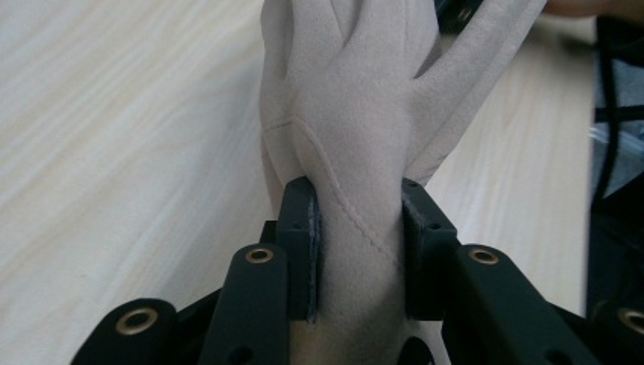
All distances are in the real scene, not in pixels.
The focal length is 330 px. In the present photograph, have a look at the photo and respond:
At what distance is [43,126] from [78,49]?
5.6 centimetres

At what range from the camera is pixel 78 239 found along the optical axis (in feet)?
0.499

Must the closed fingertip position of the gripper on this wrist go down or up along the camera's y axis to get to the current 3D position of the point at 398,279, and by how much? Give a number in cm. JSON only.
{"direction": "down", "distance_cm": 1.7}

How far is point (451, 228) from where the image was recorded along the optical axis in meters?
0.078

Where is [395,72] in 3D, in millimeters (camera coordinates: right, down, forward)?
(24, -36, 107)

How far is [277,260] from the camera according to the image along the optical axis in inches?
2.75

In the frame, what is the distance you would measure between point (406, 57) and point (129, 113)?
0.153 meters

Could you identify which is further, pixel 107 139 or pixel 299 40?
pixel 107 139

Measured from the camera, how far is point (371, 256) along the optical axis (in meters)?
0.085

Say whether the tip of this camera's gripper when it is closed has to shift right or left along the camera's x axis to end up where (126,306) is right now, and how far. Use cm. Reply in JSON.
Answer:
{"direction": "left", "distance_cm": 4.5}

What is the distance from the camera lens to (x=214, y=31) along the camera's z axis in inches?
8.70

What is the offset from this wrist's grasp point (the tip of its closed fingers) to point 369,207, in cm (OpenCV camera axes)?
(0.3, -0.1, -2.5)

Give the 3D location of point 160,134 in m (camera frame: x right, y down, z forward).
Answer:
(-0.090, -0.027, 0.182)

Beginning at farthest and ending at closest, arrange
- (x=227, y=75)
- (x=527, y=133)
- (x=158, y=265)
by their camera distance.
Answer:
(x=527, y=133)
(x=227, y=75)
(x=158, y=265)

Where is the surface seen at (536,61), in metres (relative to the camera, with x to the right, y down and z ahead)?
(0.178, -0.100, 0.271)

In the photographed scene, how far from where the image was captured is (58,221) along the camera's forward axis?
0.154 meters

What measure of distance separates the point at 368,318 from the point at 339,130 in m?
0.051

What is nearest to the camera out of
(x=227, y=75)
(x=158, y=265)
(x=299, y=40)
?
(x=299, y=40)

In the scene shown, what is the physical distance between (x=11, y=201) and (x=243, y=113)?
0.391ft

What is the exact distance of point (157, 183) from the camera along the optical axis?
0.170m

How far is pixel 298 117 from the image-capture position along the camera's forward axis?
9.8 centimetres

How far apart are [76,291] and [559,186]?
28.3 cm

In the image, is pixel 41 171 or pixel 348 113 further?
pixel 41 171

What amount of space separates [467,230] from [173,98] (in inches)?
7.46

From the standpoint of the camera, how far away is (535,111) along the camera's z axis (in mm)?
246

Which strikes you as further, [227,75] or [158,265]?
[227,75]

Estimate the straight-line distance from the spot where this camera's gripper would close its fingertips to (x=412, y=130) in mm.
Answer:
35
